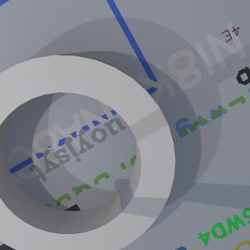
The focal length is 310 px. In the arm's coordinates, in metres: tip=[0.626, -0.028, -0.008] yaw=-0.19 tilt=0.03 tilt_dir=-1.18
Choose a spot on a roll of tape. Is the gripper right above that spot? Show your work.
Roll of tape: pixel (32, 217)
Where the gripper would land: (123, 174)
Offset right in the image ~ -0.052 m
Offset up in the image ~ -0.018 m
Image right, in the arm's axes = (cos(yaw), sin(yaw)) = (cos(-0.19), sin(-0.19)) = (0.982, -0.189)
Image up, in the arm's axes = (-sin(yaw), cos(yaw)) = (0.189, 0.982)
Move = offset right * image right + offset up * image up = -0.052 * (0.982, -0.189) + (-0.018) * (0.189, 0.982) = (-0.054, -0.008) m
Goal = tip + move = (0.626, -0.028) + (-0.054, -0.008) = (0.572, -0.036) m
Length of the move = sqrt((-0.054)**2 + (-0.008)**2) = 0.055 m
Lined up (within 0.02 m)? 0.055 >= 0.02, so no
